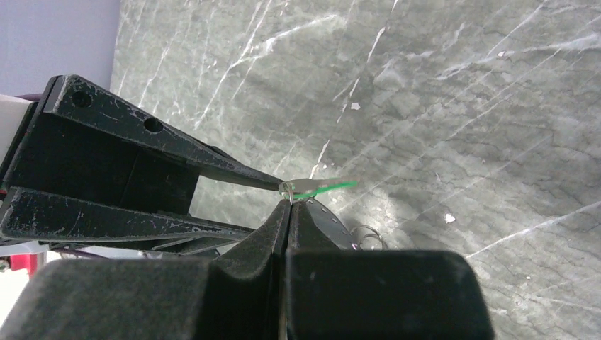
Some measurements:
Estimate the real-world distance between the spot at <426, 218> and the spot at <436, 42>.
Roughly 12.4 cm.
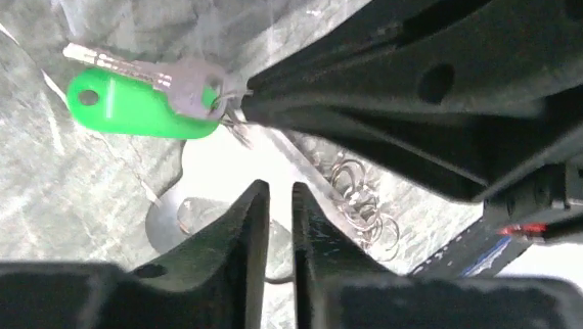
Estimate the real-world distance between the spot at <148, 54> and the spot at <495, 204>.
Roughly 12.1 cm.
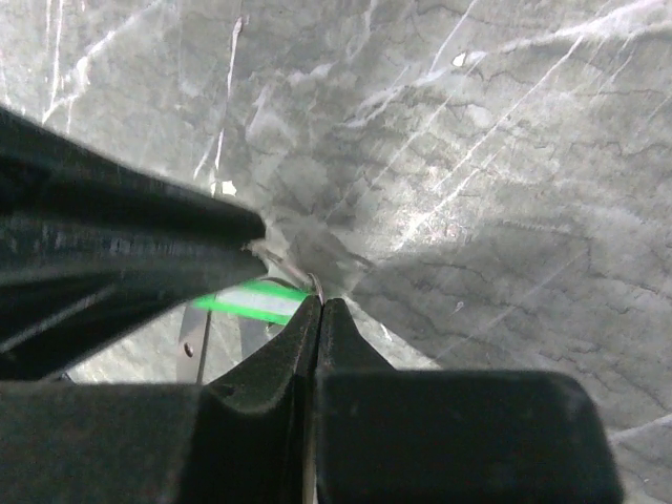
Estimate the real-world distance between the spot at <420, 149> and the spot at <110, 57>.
Roughly 17.0 cm.
